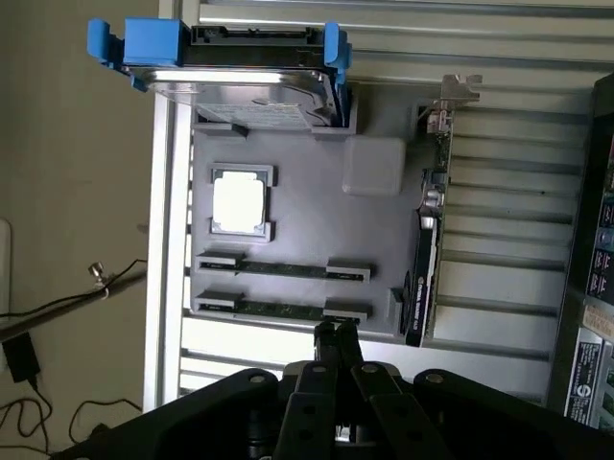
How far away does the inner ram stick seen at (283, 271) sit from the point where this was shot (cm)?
Approx. 32.1 centimeters
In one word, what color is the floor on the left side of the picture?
Brown
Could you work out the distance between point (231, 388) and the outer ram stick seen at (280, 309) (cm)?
Approx. 22.7 centimeters
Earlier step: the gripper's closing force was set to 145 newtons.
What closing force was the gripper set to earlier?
The gripper's closing force was set to 145 newtons.
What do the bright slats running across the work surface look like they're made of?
They look like they're made of metal, probably aluminum.
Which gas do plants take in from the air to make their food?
Carbon dioxide
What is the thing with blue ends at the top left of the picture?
A hard drive in a caddy
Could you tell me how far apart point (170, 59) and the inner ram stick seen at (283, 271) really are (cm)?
Approx. 19.3 centimeters
